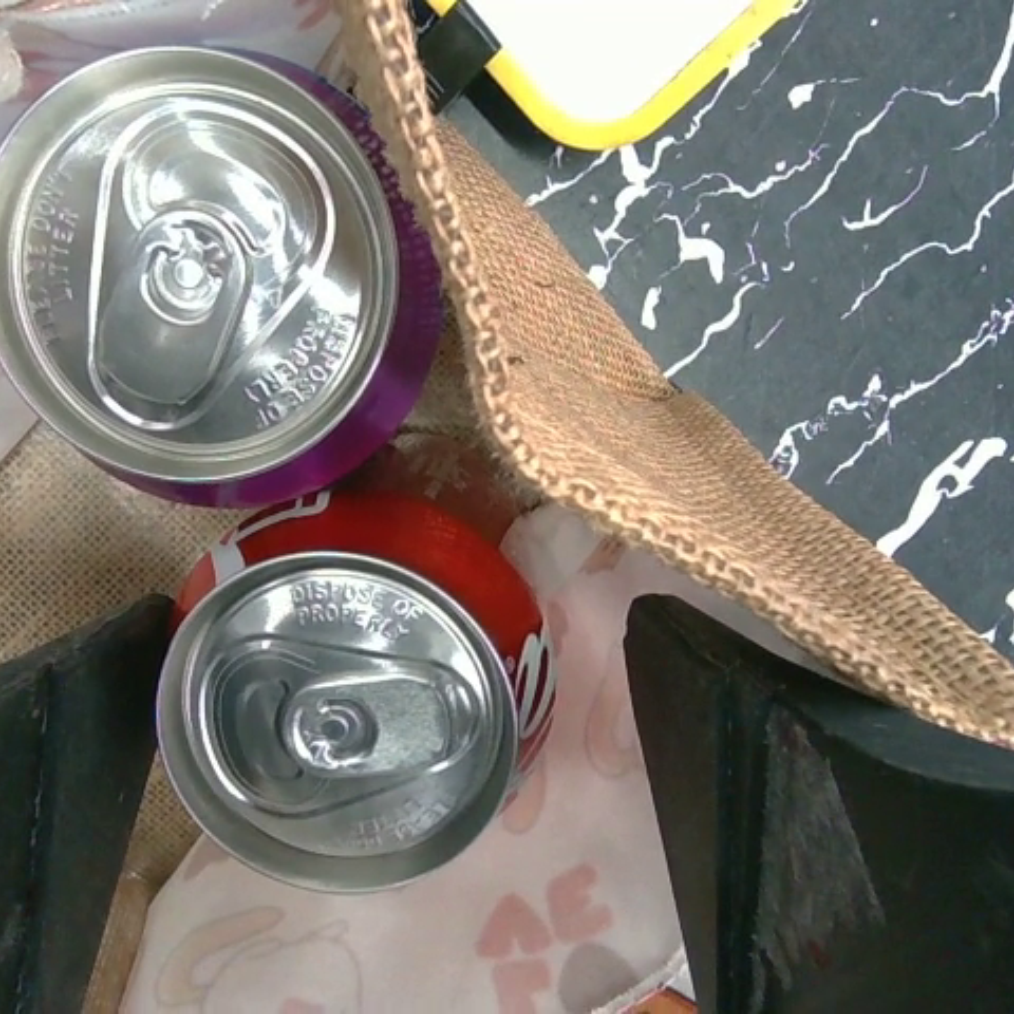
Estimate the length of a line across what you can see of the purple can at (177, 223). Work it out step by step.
Real span ≈ 5.9 cm
Edge pixels: (100, 62), (305, 491)
Span in pixels = √((305 − 100)² + (491 − 62)²) = 475 px
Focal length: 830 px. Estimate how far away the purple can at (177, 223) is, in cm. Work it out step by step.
Distance from the camera = focal length × real span ÷ span in pixels = 830 × 5.9 ÷ 475 = 10.3 cm
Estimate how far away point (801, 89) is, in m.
0.22
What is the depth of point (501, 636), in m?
0.12
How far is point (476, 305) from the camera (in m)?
0.08
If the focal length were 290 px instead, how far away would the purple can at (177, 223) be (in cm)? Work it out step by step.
Distance from the camera = focal length × real span ÷ span in pixels = 290 × 5.9 ÷ 475 = 3.6 cm
